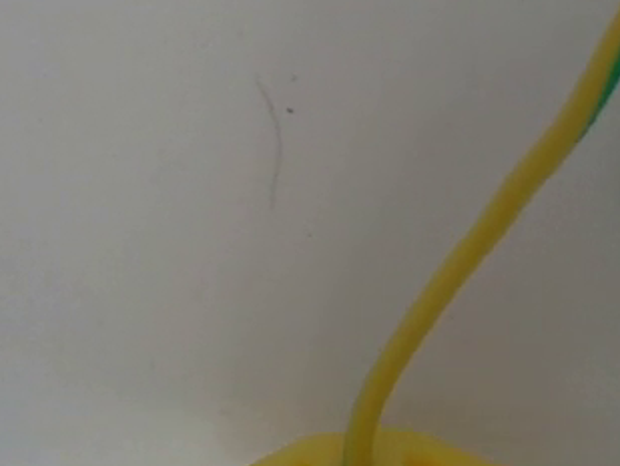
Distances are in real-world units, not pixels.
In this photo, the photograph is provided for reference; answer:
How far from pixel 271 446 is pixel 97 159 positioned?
43mm

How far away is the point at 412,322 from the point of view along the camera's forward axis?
98 mm

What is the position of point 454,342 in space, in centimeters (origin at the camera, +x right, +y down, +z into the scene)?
(1.8, 1.3, 9.8)

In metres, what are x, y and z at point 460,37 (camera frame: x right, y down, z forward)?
(0.018, -0.024, 0.092)

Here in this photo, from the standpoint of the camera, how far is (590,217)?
3.68 inches

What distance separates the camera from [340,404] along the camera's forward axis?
0.10 m

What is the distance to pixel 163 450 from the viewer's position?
0.10 m

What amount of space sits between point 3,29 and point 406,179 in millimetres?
54

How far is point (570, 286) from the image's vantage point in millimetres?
95

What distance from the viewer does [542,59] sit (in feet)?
0.30

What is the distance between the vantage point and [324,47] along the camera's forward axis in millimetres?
94

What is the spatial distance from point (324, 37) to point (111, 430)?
5.8cm

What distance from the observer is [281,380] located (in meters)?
0.10

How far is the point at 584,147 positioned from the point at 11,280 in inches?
2.92

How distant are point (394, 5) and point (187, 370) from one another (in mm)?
53

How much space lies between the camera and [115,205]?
0.330 ft

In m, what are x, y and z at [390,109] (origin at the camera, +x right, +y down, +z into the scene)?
(0.010, -0.015, 0.094)

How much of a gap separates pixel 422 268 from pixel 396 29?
2.9 centimetres
